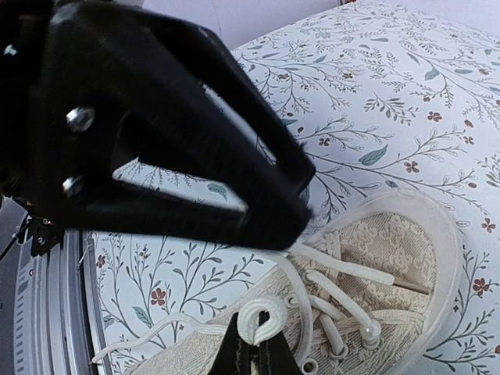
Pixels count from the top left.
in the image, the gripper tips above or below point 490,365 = above
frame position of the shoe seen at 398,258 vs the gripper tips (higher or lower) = higher
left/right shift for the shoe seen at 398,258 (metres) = 0.076 to the right
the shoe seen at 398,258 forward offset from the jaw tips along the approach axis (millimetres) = 32
